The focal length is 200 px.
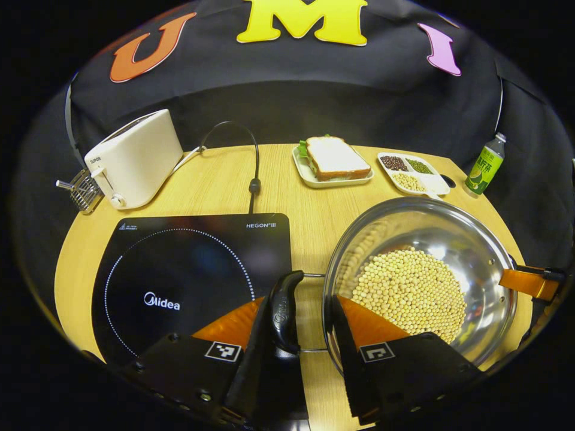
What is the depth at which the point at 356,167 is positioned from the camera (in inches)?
12.38

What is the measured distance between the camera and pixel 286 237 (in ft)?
0.647

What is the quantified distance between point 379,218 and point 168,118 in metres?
0.461

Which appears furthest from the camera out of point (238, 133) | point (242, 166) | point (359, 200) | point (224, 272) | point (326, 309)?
point (238, 133)

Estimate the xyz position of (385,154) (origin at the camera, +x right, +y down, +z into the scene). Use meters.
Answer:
(0.226, -0.166, 0.385)

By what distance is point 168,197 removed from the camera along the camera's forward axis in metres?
0.310

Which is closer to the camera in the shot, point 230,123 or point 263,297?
point 263,297

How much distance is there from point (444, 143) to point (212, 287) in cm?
75.2

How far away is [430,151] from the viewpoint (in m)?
0.472

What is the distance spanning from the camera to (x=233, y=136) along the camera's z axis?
47.7 centimetres

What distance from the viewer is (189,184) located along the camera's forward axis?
1.106ft

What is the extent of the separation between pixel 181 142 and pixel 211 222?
426mm

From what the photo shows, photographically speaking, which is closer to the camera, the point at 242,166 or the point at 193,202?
the point at 193,202

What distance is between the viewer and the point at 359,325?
0.291 ft

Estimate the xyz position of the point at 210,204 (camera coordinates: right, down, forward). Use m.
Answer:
(-0.125, -0.020, 0.293)

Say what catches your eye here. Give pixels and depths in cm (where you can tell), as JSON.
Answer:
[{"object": "green bottle", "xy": [485, 164]}, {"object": "black cable", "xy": [255, 181]}, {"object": "black induction cooktop", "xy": [188, 275], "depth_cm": 16.8}, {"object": "steel pot", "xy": [464, 240], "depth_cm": 17.3}, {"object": "white toaster", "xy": [134, 158]}, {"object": "sandwich plate", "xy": [333, 161], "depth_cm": 32.5}]

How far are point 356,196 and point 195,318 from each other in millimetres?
296

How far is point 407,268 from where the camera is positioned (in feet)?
0.619
